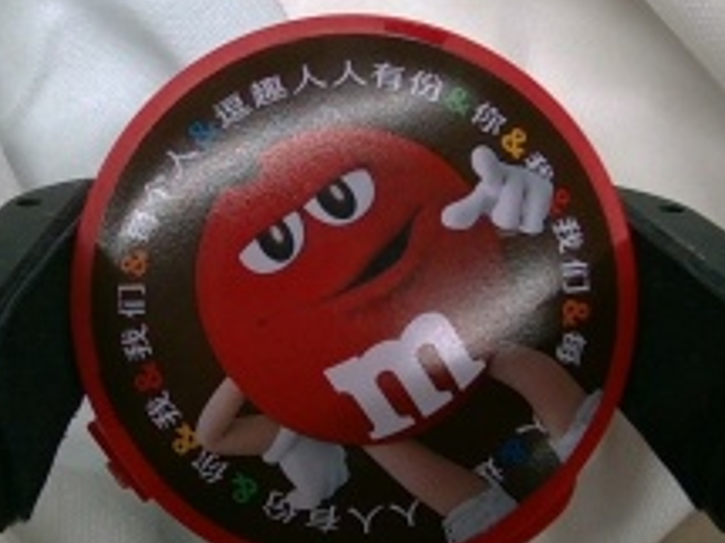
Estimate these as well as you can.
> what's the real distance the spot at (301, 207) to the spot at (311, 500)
About 2.8 cm.
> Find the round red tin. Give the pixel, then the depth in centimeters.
(355, 291), 7.0 cm
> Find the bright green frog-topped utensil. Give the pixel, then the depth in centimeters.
I can't spot any bright green frog-topped utensil.
